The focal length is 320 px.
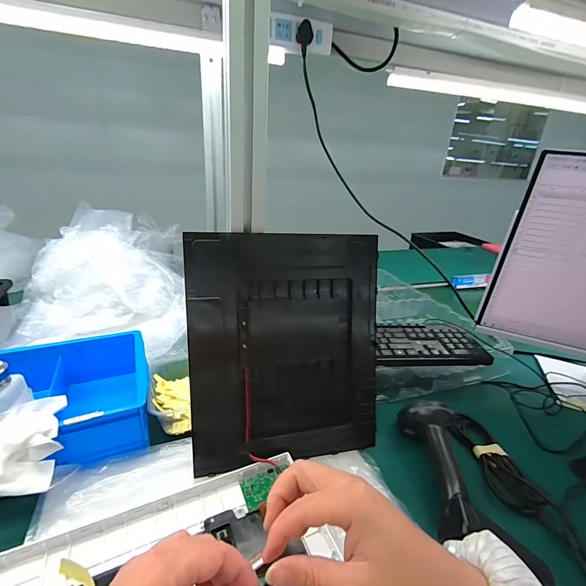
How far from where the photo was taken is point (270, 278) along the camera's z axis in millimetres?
385

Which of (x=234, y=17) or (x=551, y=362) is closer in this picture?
(x=234, y=17)

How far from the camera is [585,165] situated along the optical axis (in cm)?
44.6

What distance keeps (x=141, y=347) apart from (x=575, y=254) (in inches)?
28.02

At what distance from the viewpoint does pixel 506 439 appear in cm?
56.2

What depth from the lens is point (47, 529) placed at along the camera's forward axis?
33.1cm

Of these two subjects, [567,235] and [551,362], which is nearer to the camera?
[567,235]

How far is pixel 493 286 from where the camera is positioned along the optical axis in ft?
1.861

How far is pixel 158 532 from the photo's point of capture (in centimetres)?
33.3

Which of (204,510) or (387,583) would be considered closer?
(387,583)

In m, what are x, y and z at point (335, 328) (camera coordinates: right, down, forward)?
(0.055, 0.046, 0.419)

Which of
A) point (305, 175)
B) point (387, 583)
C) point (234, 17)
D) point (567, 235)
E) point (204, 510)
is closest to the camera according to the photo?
point (387, 583)

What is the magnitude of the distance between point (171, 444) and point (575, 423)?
0.639 metres

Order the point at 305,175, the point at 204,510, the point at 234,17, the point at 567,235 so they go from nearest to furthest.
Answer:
the point at 234,17 < the point at 204,510 < the point at 567,235 < the point at 305,175

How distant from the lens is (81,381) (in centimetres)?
51.6

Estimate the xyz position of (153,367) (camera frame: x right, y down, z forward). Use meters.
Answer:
(-0.239, 0.128, 0.547)

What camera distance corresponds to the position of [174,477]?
0.396m

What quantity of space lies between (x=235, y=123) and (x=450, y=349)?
0.506 meters

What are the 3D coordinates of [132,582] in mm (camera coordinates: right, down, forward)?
(-72, 130, 144)

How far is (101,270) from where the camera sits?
2.420 ft

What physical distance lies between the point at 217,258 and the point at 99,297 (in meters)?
0.510

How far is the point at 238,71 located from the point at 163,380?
1.471 ft

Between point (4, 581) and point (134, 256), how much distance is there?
1.965 feet
